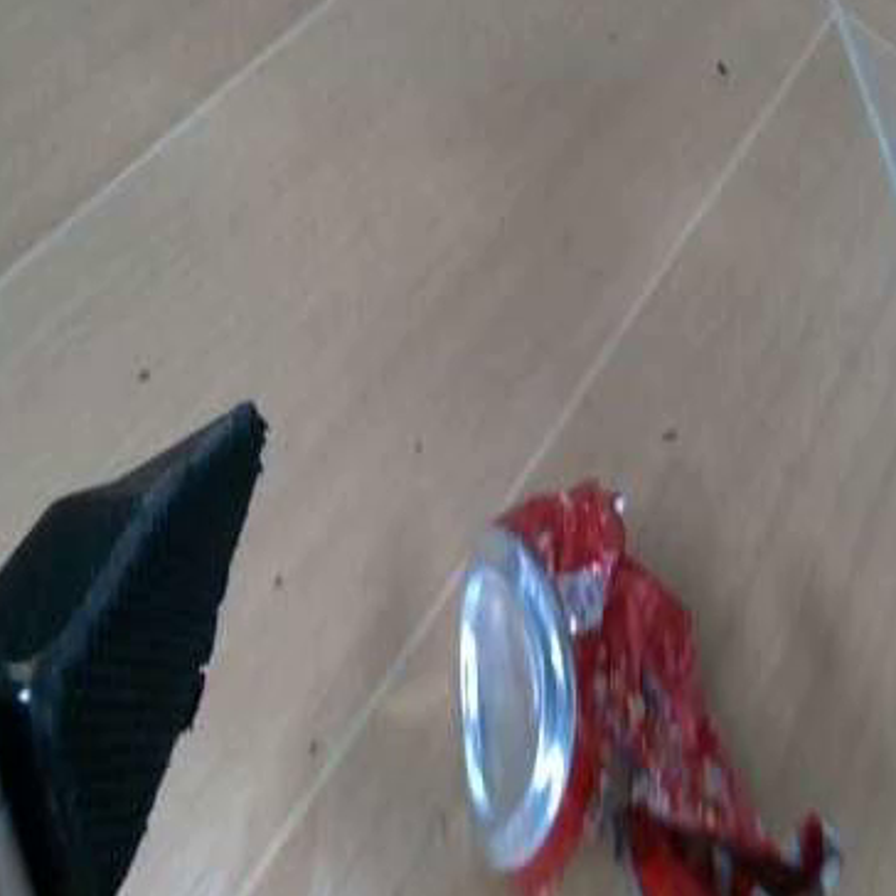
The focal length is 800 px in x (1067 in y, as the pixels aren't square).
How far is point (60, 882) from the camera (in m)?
0.071
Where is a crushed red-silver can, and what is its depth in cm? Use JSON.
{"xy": [587, 727], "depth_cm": 16.7}
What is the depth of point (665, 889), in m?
0.154
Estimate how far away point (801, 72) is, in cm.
32.1
